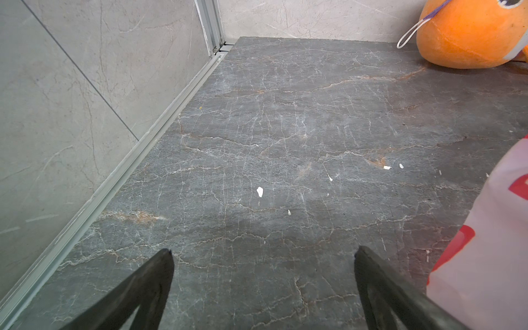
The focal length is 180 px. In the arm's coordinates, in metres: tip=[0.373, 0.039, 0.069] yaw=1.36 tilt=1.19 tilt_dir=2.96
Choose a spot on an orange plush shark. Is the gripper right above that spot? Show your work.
Orange plush shark: pixel (469, 31)
Where the gripper would land: (269, 283)
Offset right in the image ≈ 0.248 m
Offset up in the image ≈ 0.224 m
Image right, in the arm's axes = (cos(yaw), sin(yaw)) = (cos(1.36), sin(1.36)) = (0.209, 0.978)
Image up, in the arm's axes = (-sin(yaw), cos(yaw)) = (-0.978, 0.209)
Move = offset right × image right + offset up × image up = 0.248 × (0.209, 0.978) + 0.224 × (-0.978, 0.209) = (-0.167, 0.289) m
New position = tip + move = (0.373, 0.039) + (-0.167, 0.289) = (0.206, 0.328) m
Distance to move = √((-0.167)² + 0.289²) = 0.334 m
Lined up (within 0.02 m)? 0.334 ≥ 0.02, so no
